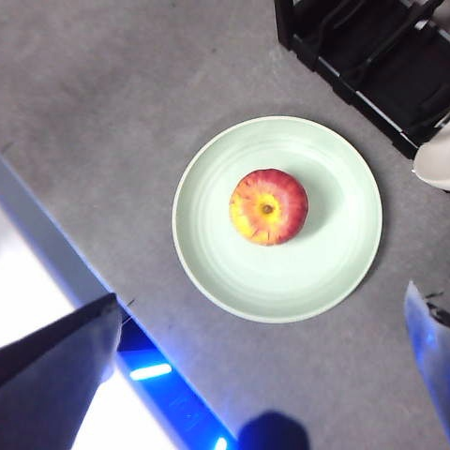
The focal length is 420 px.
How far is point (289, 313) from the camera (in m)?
0.39
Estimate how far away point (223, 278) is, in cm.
41.1
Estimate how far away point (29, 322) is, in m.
0.43
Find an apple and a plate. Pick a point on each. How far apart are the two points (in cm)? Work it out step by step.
Apple: at (268, 201), depth ≈ 35.9 cm
Plate: at (289, 281), depth ≈ 40.8 cm
Offset across the image ≈ 7.8 cm
Depth offset = 40.8 - 35.9 = 4.9 cm
Distance = sqrt(offset across the image^2 + depth offset^2) = sqrt(7.8^2 + 4.9^2) = 9.2 cm
